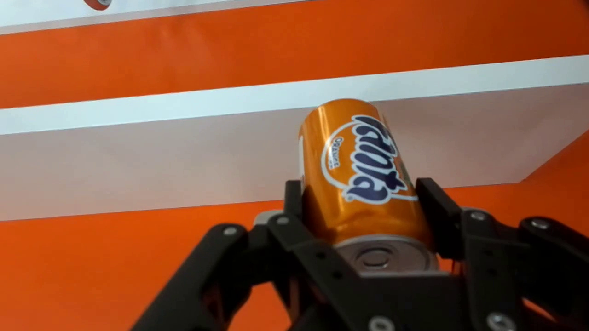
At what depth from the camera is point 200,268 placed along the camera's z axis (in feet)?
0.318

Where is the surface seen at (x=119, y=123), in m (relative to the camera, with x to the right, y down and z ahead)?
(-0.141, -0.030, 0.266)

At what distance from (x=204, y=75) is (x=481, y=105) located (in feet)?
1.476

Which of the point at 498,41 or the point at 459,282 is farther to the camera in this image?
the point at 498,41

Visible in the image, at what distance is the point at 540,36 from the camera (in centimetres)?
55.8

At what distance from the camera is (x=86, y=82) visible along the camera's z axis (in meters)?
0.594

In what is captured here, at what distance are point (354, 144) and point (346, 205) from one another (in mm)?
37

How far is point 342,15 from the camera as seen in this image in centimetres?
61.7

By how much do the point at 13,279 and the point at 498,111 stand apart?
1.911ft

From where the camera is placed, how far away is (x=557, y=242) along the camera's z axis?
107 mm

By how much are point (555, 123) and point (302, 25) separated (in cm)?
44.1

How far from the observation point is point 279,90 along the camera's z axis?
0.265 m

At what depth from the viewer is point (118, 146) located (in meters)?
0.296

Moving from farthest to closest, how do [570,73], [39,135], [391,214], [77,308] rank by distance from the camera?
[77,308], [39,135], [570,73], [391,214]

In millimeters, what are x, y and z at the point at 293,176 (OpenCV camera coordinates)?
(-4, 17, 370)

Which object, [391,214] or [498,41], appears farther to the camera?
[498,41]

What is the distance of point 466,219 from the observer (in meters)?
0.117

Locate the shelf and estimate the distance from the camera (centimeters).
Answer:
[138, 112], 26.8 centimeters
